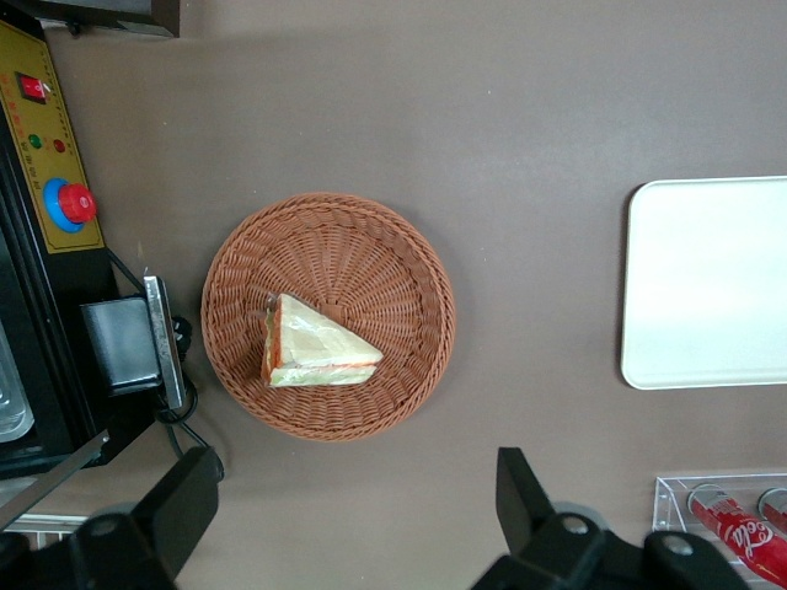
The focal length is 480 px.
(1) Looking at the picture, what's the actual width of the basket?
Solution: 28.9 centimeters
